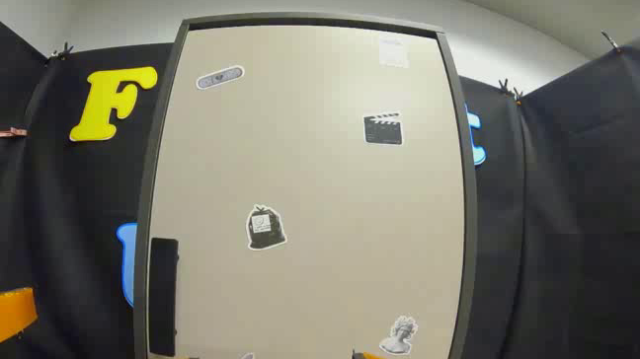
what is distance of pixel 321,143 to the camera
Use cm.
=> 35.0 centimeters
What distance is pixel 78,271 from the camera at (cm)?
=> 65.9 centimeters
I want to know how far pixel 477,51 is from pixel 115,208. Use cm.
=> 166.0 centimeters
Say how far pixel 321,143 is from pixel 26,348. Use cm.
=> 107.7 centimeters
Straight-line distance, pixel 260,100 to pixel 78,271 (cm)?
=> 77.5 centimeters
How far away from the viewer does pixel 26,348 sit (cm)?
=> 50.2 centimeters
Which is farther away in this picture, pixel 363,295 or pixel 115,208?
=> pixel 115,208
